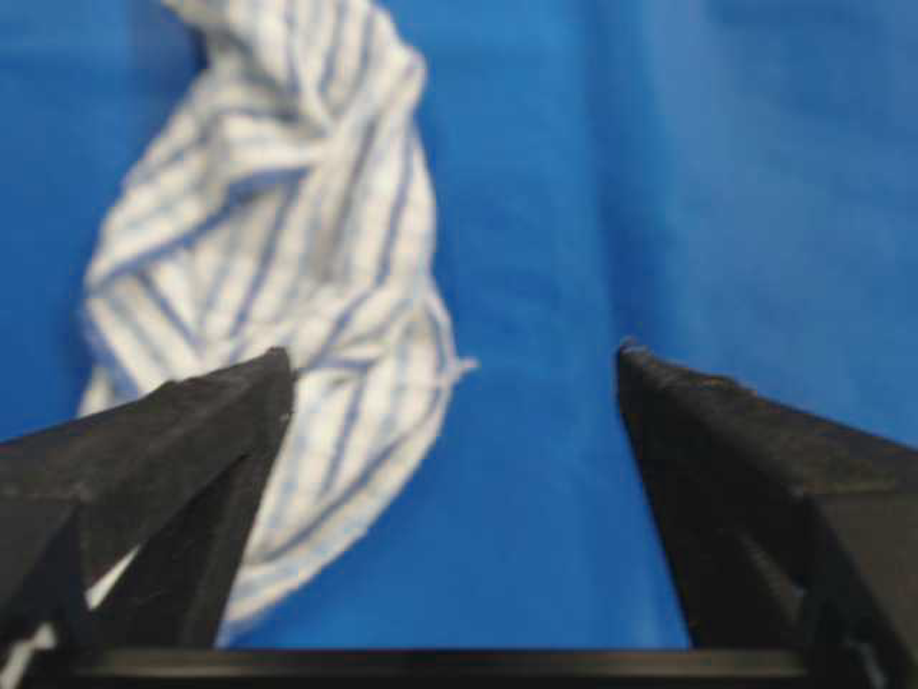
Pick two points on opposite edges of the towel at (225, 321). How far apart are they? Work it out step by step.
True span ≈ 13.0 cm
Edges: (83, 321), (451, 321)
Apparent span = 451 − 83 = 368 px
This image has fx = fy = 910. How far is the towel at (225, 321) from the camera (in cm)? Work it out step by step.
Depth = focal length × true span / apparent span = 910 × 13.0 / 368 = 32.1 cm
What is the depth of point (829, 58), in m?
0.39
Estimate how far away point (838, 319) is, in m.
0.35
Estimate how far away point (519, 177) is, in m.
0.37
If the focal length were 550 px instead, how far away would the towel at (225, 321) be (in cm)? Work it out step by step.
Depth = focal length × true span / apparent span = 550 × 13.0 / 368 = 19.4 cm
